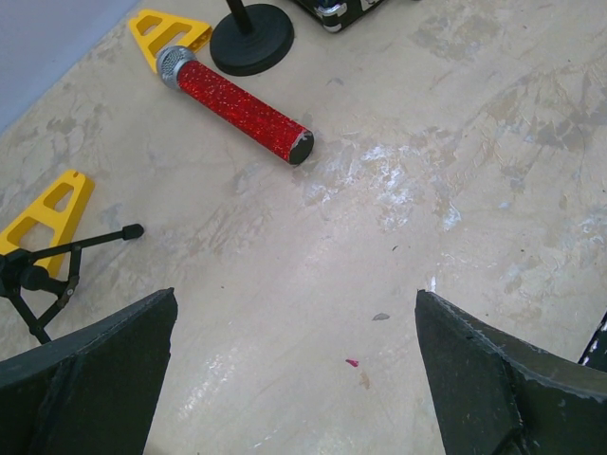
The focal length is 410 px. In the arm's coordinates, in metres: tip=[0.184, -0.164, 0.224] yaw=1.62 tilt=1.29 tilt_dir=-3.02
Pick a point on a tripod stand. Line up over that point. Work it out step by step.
Tripod stand: pixel (10, 270)
Spot straight below the gripper: (366, 366)
Error right in the picture ≈ -0.287 m
Error up in the picture ≈ 0.071 m
Picture right, in the arm's axes = (cos(yaw), sin(yaw)) = (cos(1.62), sin(1.62)) = (-0.049, 0.999)
Picture up, in the arm's axes = (-sin(yaw), cos(yaw)) = (-0.999, -0.049)
Move = error right × picture right + error up × picture up = -0.287 × (-0.049, 0.999) + 0.071 × (-0.999, -0.049) = (-0.057, -0.290) m
Goal = tip + move = (0.184, -0.164) + (-0.057, -0.290) = (0.127, -0.454) m
Length of the move = √((-0.057)² + (-0.290)²) = 0.296 m
Lined up to begin with (within 0.02 m)? 0.296 ≥ 0.02, so no
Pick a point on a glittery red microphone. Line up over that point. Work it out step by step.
Glittery red microphone: pixel (279, 133)
Spot straight below the gripper: (366, 366)
Error right in the picture ≈ -0.072 m
Error up in the picture ≈ 0.220 m
Picture right, in the arm's axes = (cos(yaw), sin(yaw)) = (cos(1.62), sin(1.62)) = (-0.049, 0.999)
Picture up, in the arm's axes = (-sin(yaw), cos(yaw)) = (-0.999, -0.049)
Move = error right × picture right + error up × picture up = -0.072 × (-0.049, 0.999) + 0.220 × (-0.999, -0.049) = (-0.216, -0.083) m
Goal = tip + move = (0.184, -0.164) + (-0.216, -0.083) = (-0.032, -0.247) m
Length of the move = √((-0.216)² + (-0.083)²) = 0.231 m
Lined up to begin with (within 0.02 m)? 0.231 ≥ 0.02, so no
